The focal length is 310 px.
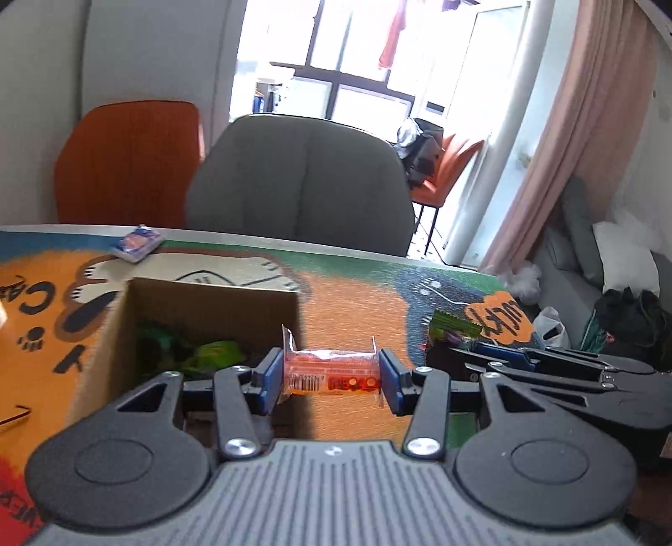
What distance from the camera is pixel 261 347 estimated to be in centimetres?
28.1

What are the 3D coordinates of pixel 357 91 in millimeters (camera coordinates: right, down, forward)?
(235, -1860, 2657)

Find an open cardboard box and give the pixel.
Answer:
[210,298]

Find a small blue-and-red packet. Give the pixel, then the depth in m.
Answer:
(136,243), 0.389 m

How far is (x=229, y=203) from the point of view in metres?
0.585

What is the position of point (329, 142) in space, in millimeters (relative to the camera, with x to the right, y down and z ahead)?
(-8, -300, 628)

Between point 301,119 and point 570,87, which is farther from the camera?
point 570,87

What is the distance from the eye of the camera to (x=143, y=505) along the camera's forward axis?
0.121ft

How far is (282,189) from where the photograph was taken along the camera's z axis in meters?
0.638

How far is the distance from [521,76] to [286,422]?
1.936m

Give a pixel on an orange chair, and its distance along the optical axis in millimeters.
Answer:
[126, 164], 652 millimeters

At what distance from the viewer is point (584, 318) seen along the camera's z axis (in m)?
1.281

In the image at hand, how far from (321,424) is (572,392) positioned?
22.5 cm

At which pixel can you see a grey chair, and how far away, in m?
(300, 185), 0.650 m

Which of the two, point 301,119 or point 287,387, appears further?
point 301,119

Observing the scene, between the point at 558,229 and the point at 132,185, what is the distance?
86.98 inches

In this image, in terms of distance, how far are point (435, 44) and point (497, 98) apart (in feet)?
4.719

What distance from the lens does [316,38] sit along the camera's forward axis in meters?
2.290

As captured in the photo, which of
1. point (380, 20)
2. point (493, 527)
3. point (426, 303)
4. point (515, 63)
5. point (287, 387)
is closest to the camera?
point (493, 527)

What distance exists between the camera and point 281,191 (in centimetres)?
63.9

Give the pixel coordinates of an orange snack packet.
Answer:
(329, 369)

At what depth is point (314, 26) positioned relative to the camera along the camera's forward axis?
7.219 feet
